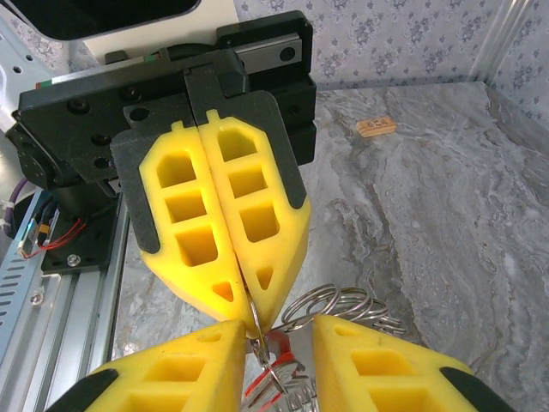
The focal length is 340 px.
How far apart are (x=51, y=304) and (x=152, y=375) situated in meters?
0.356

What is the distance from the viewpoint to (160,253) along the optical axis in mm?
93

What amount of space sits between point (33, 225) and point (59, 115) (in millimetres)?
369

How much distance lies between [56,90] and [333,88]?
2.264 feet

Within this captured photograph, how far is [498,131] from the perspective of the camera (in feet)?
1.942

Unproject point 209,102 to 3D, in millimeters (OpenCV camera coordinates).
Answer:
(-21, -33, 105)

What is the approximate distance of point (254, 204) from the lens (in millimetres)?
97

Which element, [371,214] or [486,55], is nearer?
[371,214]

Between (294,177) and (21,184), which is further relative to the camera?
(21,184)

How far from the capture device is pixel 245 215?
0.098 metres

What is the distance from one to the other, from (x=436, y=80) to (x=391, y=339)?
831 mm

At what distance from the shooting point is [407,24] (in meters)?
0.656

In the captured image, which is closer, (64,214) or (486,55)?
(64,214)

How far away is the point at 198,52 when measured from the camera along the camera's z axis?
0.410 ft

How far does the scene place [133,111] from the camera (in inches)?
4.32

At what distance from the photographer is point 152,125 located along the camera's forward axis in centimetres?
10.5

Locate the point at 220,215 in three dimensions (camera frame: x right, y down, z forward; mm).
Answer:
(-16, 2, 96)

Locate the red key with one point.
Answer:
[275, 352]
